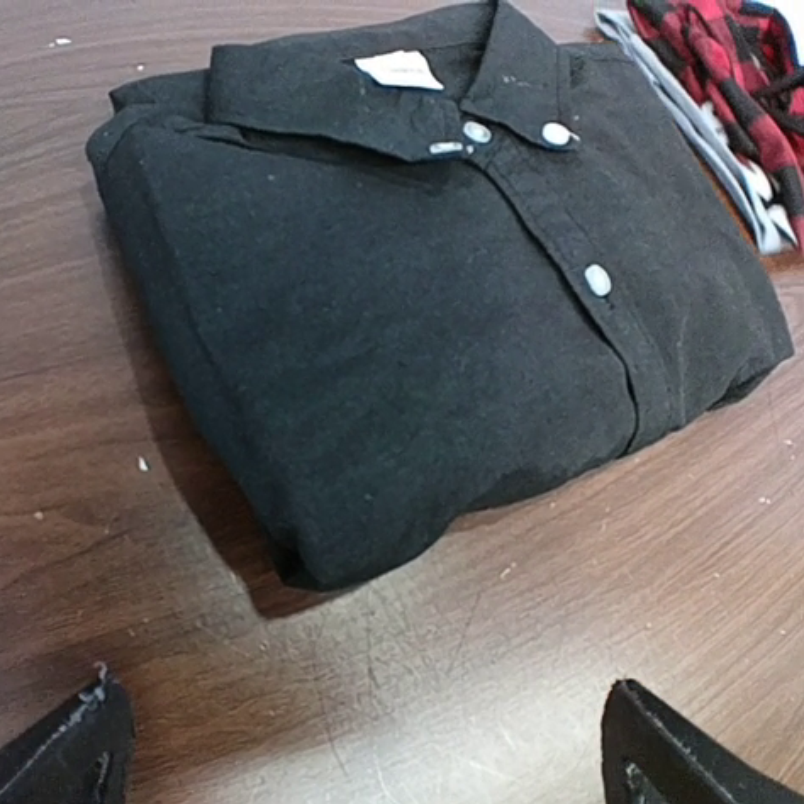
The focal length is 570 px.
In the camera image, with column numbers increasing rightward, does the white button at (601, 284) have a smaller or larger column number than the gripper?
larger
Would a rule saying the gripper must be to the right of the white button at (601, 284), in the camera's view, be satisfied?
no
